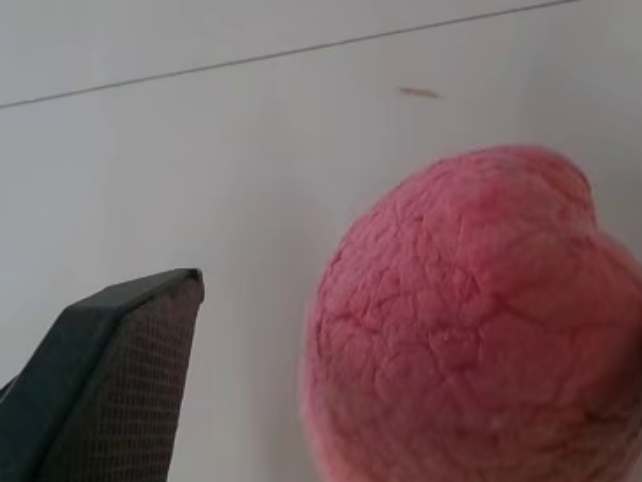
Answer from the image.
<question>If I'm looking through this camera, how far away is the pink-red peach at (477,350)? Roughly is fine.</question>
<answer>About 9cm.</answer>
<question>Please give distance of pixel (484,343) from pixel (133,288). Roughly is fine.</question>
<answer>About 4cm.</answer>
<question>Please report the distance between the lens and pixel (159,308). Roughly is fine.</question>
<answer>About 9cm.</answer>
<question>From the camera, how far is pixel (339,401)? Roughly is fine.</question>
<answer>About 10cm.</answer>
